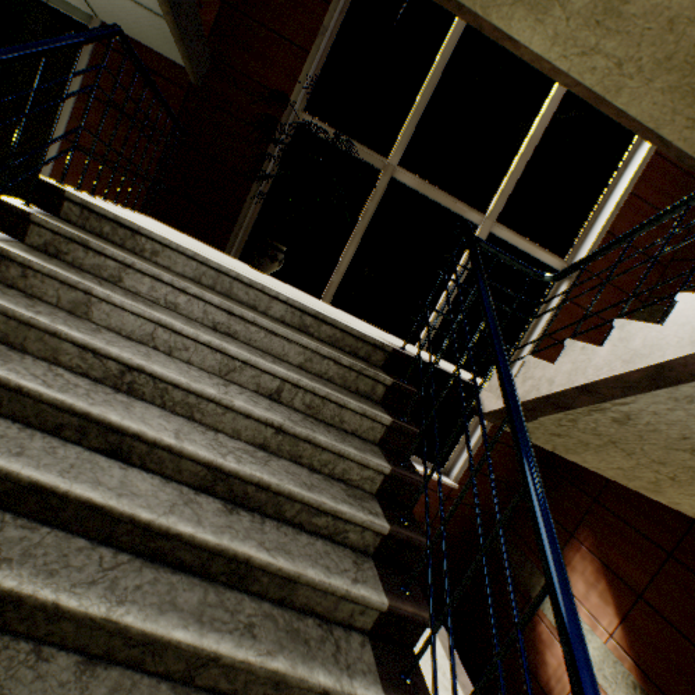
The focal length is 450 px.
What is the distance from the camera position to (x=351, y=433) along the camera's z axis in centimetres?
257

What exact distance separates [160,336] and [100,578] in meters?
1.23

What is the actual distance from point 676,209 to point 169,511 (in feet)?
10.0

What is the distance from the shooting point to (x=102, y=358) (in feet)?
6.48

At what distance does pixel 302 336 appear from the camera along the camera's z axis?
2796mm

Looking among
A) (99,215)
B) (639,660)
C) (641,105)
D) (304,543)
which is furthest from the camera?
(641,105)

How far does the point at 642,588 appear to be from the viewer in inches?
176

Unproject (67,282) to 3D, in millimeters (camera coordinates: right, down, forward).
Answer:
(-1401, -323, 2122)

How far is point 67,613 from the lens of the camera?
124cm

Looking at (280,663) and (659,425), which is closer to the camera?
(280,663)

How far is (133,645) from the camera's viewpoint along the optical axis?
52.4 inches

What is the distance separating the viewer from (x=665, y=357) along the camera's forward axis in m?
2.22

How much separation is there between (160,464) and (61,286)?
1085mm

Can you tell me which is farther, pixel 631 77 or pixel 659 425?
pixel 631 77

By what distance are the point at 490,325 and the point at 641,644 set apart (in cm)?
402

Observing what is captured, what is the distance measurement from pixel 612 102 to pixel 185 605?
6.26 meters

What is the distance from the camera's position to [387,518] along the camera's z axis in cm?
214

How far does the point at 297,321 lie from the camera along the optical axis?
298cm

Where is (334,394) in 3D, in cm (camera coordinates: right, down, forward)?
(-8, 27, 249)

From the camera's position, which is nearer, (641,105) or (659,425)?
(659,425)

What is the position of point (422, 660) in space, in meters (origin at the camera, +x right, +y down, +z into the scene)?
(0.94, 4.02, 5.58)

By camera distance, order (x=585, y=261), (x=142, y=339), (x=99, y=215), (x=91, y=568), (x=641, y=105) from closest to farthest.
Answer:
(x=91, y=568), (x=142, y=339), (x=99, y=215), (x=585, y=261), (x=641, y=105)

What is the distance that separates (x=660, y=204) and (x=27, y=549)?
7066 millimetres
